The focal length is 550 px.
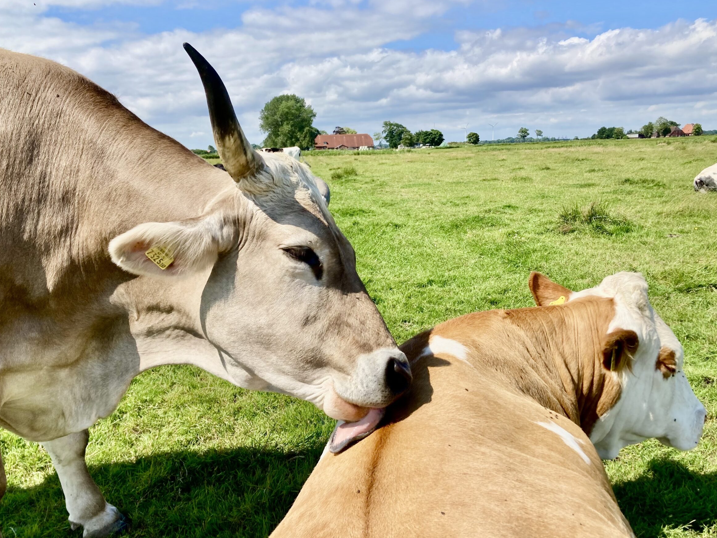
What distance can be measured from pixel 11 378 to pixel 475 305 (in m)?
5.22

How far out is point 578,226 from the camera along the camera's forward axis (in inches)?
403

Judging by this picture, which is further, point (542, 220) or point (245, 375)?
point (542, 220)

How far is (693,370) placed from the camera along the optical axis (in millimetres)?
5082

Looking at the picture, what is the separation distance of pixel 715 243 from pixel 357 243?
5.90 m

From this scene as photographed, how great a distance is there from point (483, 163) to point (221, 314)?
90.1ft

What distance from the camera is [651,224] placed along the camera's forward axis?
10540 mm

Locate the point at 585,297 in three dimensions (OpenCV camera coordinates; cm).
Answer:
(146, 19, 357)

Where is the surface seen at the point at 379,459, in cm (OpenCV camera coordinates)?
(8, 71, 207)

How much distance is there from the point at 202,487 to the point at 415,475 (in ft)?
8.23

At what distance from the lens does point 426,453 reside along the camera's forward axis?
2052mm

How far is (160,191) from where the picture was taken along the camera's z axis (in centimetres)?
286

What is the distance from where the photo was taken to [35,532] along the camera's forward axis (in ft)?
11.5

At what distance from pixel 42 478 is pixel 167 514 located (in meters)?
1.15

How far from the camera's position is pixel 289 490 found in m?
3.81

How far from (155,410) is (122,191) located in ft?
8.91

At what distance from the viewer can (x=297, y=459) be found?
164 inches

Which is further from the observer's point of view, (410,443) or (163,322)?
(163,322)

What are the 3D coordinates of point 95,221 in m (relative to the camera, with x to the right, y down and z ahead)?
(-1.35, -0.24, 2.83)

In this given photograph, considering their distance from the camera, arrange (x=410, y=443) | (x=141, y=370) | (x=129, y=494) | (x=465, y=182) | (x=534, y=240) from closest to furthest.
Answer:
1. (x=410, y=443)
2. (x=141, y=370)
3. (x=129, y=494)
4. (x=534, y=240)
5. (x=465, y=182)

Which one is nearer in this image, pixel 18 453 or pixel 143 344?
pixel 143 344

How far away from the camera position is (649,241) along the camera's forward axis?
9.40m

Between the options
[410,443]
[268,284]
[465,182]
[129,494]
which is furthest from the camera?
[465,182]
